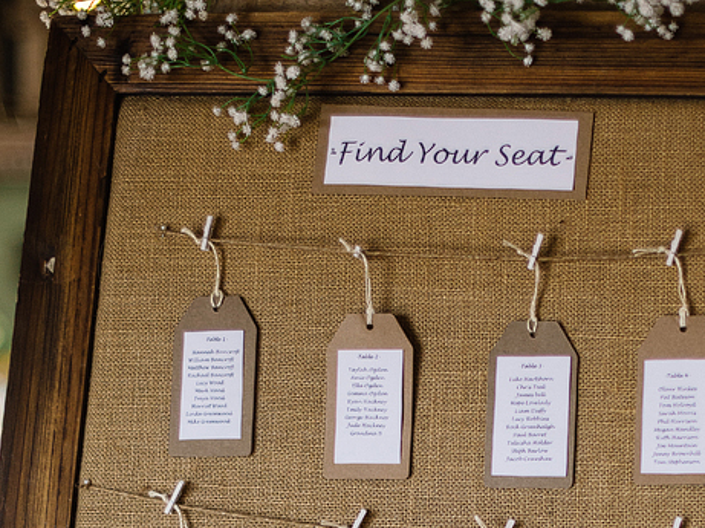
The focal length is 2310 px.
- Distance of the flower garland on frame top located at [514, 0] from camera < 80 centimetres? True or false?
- false
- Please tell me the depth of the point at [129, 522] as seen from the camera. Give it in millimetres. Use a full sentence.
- The camera sees the point at [129, 522] at a depth of 1751 millimetres.
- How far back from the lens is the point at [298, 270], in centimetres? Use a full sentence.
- The depth of the point at [298, 270] is 174.8 centimetres.
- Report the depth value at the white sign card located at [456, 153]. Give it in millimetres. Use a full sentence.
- The estimated depth of the white sign card located at [456, 153] from the camera is 1730 millimetres.
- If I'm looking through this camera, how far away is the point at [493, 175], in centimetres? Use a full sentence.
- In camera coordinates, the point at [493, 175] has a depth of 171.7 centimetres.
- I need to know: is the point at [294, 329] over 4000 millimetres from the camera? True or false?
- false
